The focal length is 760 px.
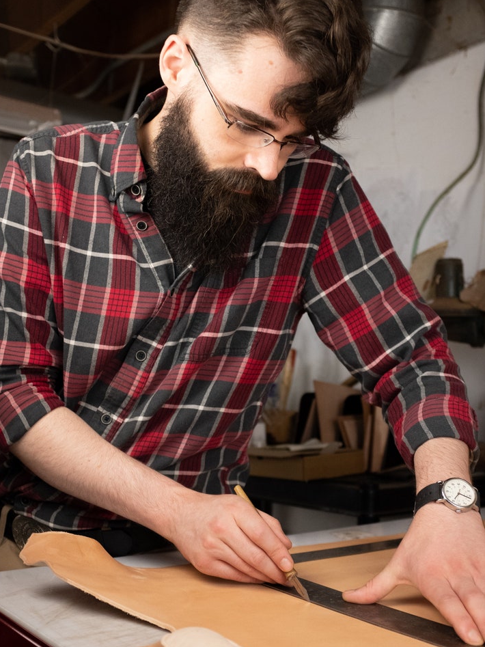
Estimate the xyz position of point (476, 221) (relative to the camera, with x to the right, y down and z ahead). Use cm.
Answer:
(75, -33, 242)

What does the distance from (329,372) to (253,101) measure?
1.90m

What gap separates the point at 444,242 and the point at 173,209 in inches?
57.1

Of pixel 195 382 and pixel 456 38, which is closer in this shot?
pixel 195 382

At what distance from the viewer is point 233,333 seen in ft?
4.32

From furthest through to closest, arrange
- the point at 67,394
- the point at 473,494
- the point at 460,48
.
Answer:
the point at 460,48 → the point at 67,394 → the point at 473,494

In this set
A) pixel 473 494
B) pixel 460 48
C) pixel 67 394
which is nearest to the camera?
pixel 473 494

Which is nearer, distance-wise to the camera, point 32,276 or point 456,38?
point 32,276

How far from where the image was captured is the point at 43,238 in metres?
1.20

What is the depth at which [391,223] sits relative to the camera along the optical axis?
8.89 feet

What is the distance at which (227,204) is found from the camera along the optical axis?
4.09ft

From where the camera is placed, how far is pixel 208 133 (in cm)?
120

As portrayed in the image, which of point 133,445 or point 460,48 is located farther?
point 460,48

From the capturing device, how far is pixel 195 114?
1209mm

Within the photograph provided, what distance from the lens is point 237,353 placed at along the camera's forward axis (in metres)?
1.33

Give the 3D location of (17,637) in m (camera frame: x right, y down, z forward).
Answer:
(-0.24, 0.33, 0.81)

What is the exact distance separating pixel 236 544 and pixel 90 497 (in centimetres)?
25

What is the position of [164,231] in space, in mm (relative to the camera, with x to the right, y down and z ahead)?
(-134, -156, 1290)

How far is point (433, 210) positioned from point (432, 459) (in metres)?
1.60

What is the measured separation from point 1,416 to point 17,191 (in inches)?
14.1

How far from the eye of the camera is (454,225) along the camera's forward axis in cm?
249

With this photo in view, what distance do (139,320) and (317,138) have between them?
16.3 inches

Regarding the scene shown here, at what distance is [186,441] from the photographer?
129cm
